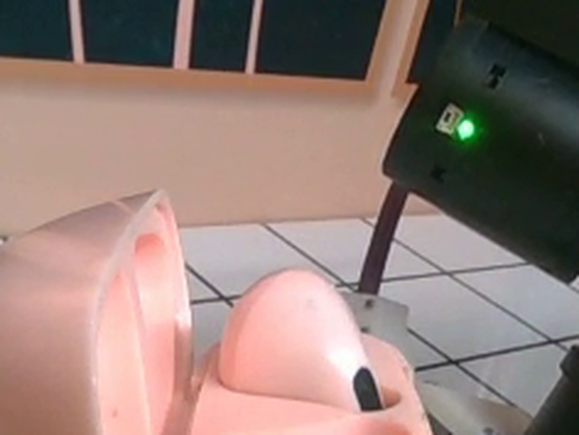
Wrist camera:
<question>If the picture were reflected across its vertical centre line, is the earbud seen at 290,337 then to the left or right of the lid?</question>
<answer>left</answer>
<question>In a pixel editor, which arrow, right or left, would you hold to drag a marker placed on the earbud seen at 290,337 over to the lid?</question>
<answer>left</answer>
